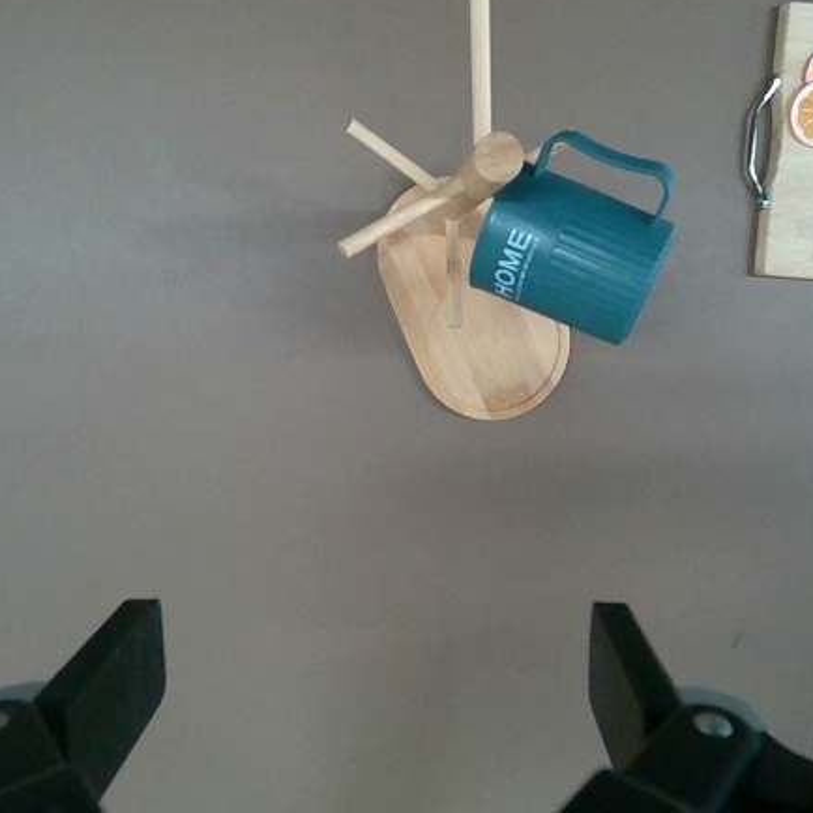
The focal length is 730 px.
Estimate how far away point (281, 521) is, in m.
0.648
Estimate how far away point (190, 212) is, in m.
0.613
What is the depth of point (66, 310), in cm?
61.2
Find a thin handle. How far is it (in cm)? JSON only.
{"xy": [776, 81], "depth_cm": 63.9}
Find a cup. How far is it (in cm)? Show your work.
Position in the image: (576, 255)
Edge pixels: (497, 196), (662, 263)
Span in pixels = √((662 - 497)² + (263 - 196)²) = 178 px
Real span ≈ 9.3 cm
Distance = focal length · real span / span in pixels = 730 · 9.3 / 178 = 38.1 cm
